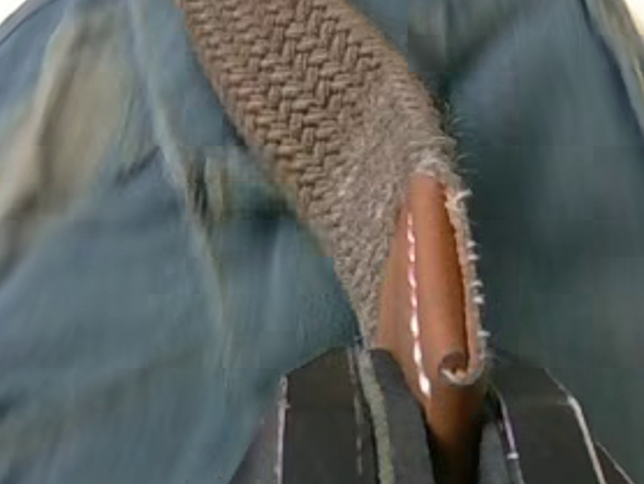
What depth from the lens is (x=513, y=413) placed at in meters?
0.071

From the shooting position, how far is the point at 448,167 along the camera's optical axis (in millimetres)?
93

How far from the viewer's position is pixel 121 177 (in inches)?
10.71

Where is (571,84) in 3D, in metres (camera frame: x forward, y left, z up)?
(0.176, -0.048, 0.030)

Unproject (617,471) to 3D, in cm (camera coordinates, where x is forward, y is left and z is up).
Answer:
(6.7, -2.3, -1.7)

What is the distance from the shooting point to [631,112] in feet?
0.553

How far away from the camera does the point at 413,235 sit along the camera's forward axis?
84 millimetres

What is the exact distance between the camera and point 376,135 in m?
0.126

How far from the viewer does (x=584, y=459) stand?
0.067m

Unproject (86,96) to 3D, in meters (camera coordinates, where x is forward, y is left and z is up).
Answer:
(0.316, 0.079, 0.049)

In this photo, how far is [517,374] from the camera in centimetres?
7.7

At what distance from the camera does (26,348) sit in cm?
25.4

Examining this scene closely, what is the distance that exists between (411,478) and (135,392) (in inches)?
6.35
